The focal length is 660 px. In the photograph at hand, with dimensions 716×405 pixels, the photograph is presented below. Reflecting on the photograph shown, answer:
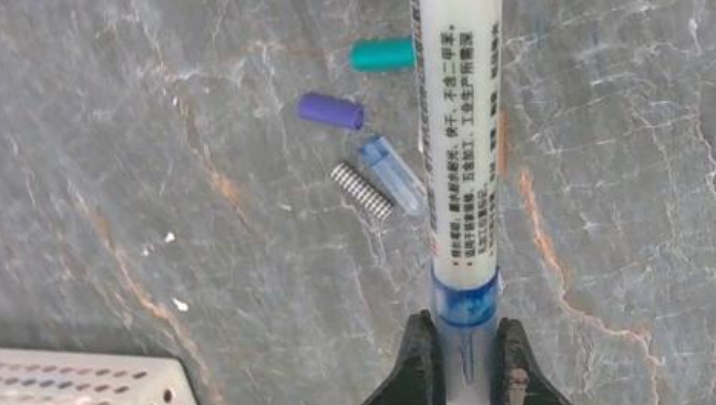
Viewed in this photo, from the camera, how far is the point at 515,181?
309 mm

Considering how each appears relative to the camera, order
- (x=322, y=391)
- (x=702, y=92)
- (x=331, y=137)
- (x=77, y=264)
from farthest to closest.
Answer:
1. (x=77, y=264)
2. (x=322, y=391)
3. (x=331, y=137)
4. (x=702, y=92)

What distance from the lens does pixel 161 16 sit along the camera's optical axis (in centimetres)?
35.7

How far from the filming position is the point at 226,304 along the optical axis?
1.375 feet

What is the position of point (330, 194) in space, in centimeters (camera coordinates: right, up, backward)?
(-1.3, 0.4, -35.6)

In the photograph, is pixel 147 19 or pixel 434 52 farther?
pixel 147 19

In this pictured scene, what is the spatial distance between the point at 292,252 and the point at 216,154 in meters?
0.066

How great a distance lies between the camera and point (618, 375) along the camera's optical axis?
324 millimetres

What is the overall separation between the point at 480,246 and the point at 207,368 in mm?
376

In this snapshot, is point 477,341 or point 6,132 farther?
point 6,132

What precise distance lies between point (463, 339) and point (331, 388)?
31.1 centimetres

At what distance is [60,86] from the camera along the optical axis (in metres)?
0.404

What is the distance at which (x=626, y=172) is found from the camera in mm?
284

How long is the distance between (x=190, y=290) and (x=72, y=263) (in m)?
0.087

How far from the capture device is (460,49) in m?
0.084

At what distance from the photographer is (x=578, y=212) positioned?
30.0 centimetres

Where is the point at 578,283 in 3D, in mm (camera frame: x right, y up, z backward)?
(109, -40, -314)

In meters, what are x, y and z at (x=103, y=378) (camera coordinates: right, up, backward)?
(-0.157, -0.112, -0.447)

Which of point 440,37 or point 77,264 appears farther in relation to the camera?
point 77,264

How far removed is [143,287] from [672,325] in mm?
318

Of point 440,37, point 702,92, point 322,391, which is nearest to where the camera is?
point 440,37

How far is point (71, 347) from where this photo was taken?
496 millimetres
